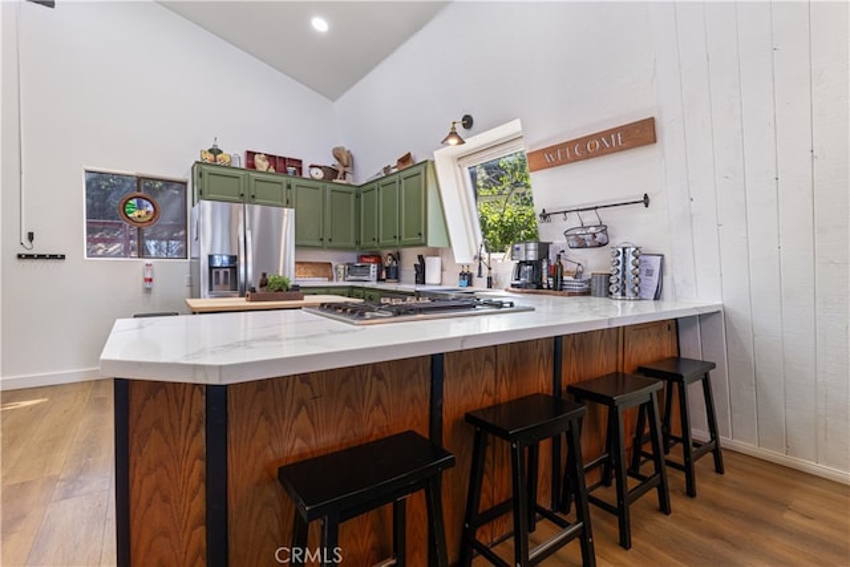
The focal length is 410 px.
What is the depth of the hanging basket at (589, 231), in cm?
280.3
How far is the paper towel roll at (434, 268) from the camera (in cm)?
441.8
